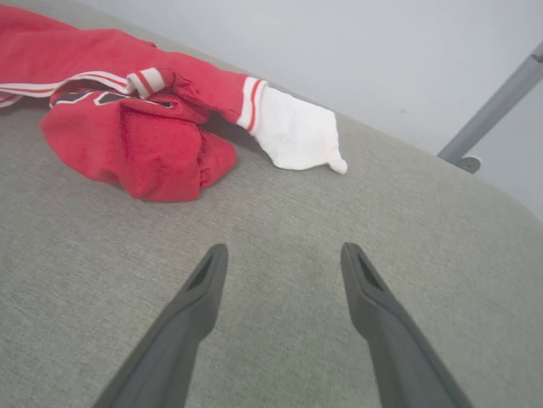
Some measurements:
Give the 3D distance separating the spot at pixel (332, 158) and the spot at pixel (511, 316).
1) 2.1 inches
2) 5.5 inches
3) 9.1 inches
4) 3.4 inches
3
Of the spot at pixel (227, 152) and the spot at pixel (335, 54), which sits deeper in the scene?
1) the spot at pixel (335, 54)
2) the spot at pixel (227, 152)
1
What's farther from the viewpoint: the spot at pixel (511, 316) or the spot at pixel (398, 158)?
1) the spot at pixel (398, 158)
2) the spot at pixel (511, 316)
1
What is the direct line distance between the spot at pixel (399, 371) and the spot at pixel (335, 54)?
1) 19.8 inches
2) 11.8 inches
1
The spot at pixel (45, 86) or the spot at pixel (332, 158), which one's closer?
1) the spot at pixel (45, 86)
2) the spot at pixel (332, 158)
1
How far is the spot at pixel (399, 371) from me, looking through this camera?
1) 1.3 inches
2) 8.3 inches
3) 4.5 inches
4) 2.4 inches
4
